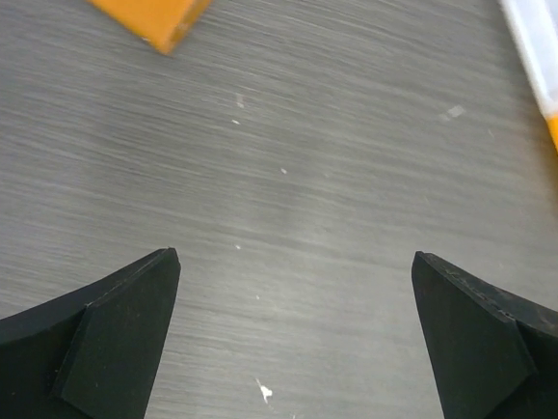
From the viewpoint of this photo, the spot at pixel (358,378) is 37 centimeters away.
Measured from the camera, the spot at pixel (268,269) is 35 centimeters away.
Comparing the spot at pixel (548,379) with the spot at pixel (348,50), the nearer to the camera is the spot at pixel (548,379).
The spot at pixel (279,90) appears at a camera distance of 35 centimeters.
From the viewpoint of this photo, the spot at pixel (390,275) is 36 centimeters away.
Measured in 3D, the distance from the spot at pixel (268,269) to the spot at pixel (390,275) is 11 centimeters.
